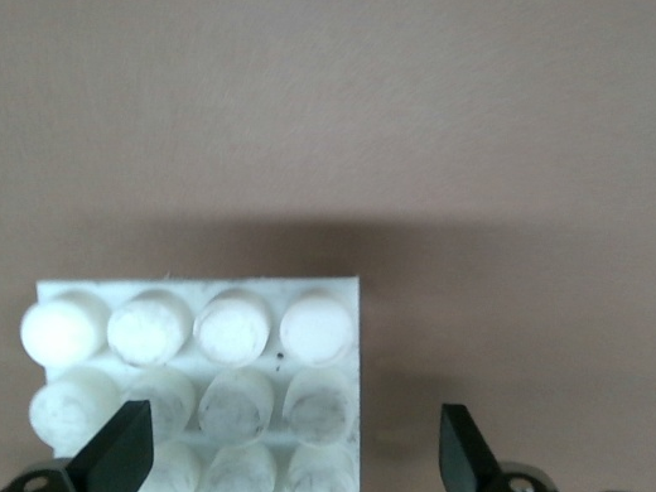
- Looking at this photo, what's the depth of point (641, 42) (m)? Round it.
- 0.18 meters
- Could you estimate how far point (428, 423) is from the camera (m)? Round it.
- 0.21 meters
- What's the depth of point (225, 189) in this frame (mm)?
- 192 millimeters
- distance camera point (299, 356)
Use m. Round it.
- 0.18 meters
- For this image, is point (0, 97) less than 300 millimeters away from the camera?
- yes
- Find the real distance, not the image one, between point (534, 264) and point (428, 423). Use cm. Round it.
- 8 centimeters
